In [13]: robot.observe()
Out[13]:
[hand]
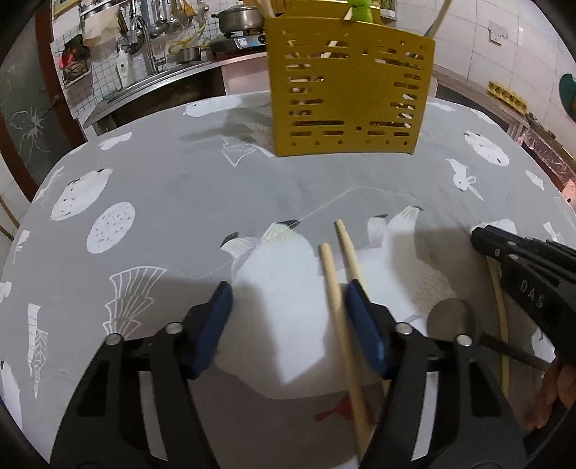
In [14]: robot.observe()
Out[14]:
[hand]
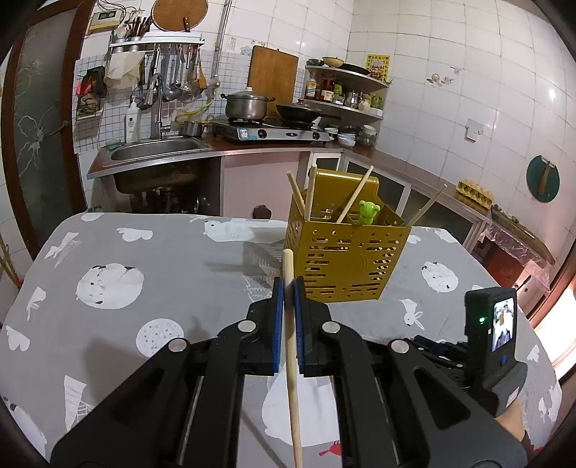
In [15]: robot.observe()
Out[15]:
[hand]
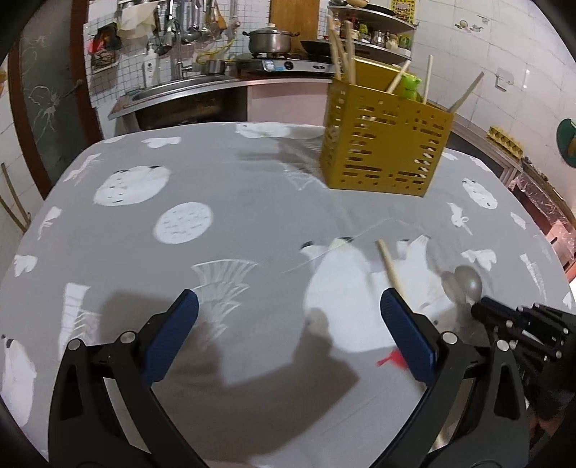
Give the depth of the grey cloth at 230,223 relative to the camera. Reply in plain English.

The depth is 211mm.

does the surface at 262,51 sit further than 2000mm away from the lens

no

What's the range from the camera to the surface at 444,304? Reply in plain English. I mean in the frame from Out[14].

313mm, roughly.

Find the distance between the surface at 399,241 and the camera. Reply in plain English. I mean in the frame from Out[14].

About 267mm.

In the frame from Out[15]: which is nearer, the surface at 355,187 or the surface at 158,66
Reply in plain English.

The surface at 355,187 is the nearer one.

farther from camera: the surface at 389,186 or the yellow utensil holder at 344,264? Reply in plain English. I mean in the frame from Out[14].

The surface at 389,186 is the farther one.

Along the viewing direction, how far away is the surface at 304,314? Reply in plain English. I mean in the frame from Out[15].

Around 155mm.

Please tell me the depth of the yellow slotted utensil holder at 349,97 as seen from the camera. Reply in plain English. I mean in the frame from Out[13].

The camera is 160mm from the yellow slotted utensil holder at 349,97.

